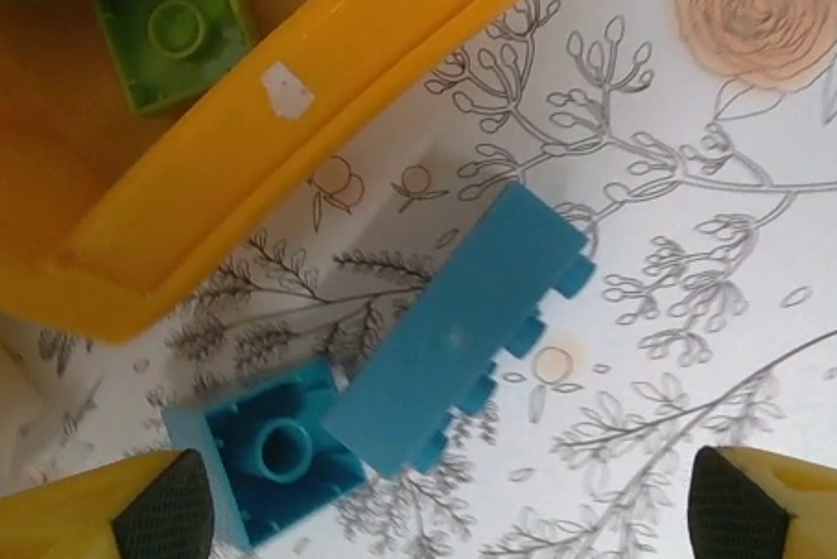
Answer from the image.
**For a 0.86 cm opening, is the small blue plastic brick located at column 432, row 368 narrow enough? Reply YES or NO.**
NO

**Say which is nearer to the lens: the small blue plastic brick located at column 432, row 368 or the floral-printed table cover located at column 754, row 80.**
small blue plastic brick

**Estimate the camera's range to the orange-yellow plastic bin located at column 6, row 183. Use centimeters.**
14.5

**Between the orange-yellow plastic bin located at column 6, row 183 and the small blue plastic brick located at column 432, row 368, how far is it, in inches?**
3.7

